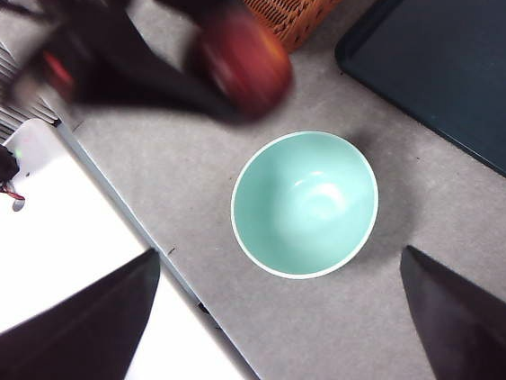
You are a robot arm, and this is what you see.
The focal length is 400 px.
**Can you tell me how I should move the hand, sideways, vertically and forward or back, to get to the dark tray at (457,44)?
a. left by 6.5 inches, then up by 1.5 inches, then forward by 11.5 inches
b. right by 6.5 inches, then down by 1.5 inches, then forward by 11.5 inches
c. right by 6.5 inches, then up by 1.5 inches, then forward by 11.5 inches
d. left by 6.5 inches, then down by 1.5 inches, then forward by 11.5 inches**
c

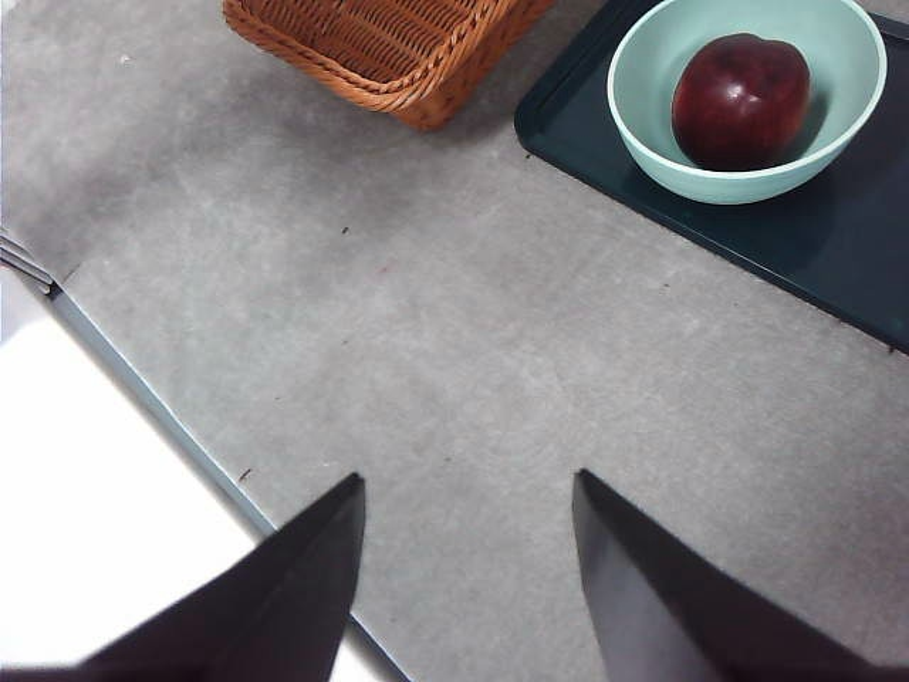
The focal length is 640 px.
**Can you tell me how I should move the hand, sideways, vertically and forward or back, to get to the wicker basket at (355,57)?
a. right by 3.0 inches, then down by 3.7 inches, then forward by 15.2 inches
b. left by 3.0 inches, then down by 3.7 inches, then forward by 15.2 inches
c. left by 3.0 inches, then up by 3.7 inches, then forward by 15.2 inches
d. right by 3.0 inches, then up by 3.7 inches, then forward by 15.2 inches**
c

